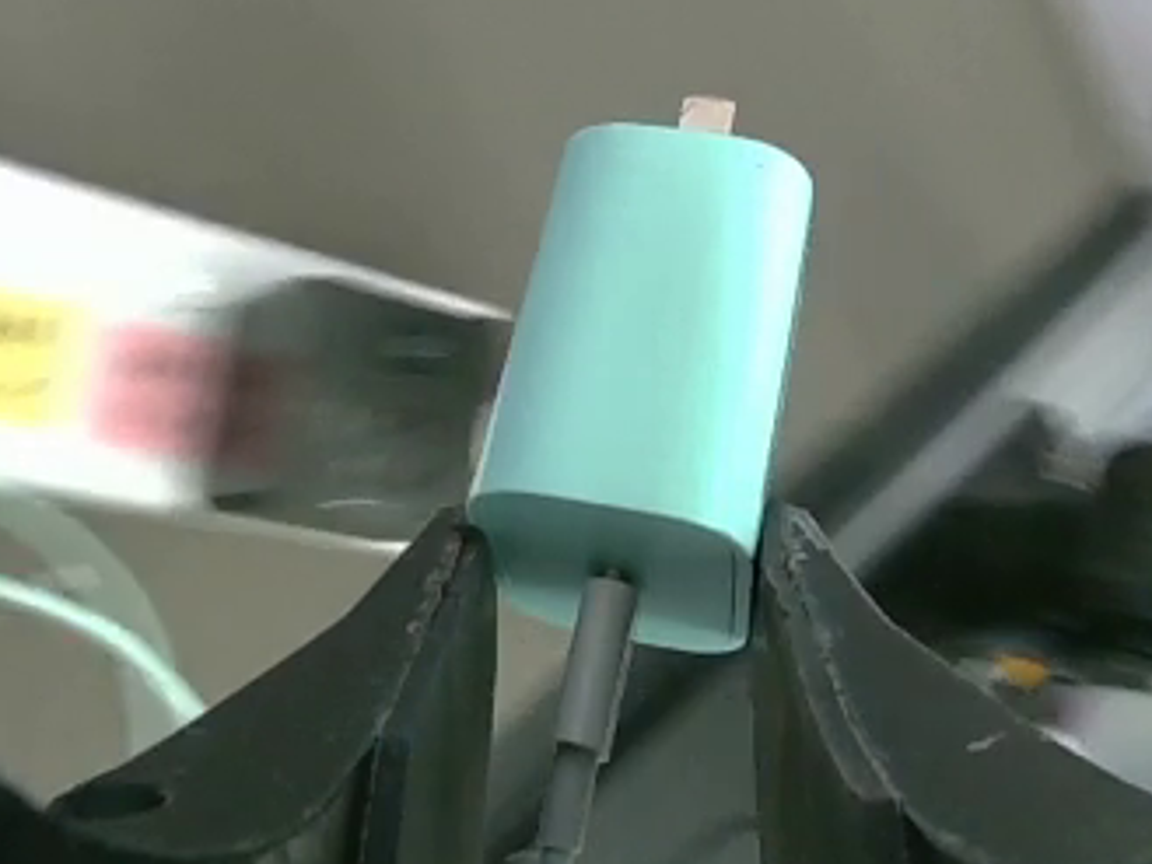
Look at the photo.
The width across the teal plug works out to 2.7 centimeters.
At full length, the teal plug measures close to 4.4 centimeters.
